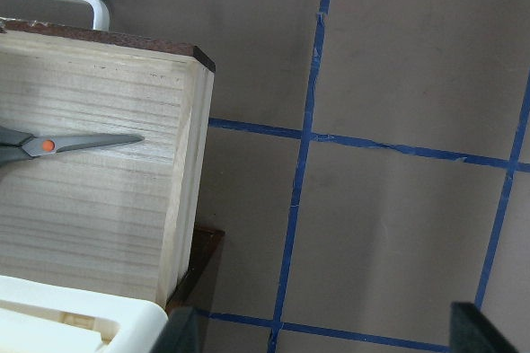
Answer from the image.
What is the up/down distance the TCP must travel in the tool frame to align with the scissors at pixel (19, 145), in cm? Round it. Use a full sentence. On the wrist cam picture, the scissors at pixel (19, 145) is away from where the fingers aim, vertically, by 5 cm up.
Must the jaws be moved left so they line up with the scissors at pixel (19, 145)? Yep
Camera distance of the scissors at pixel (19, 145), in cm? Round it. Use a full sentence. The scissors at pixel (19, 145) is at a depth of 37 cm.
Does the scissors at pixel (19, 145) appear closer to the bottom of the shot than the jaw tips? Nope.
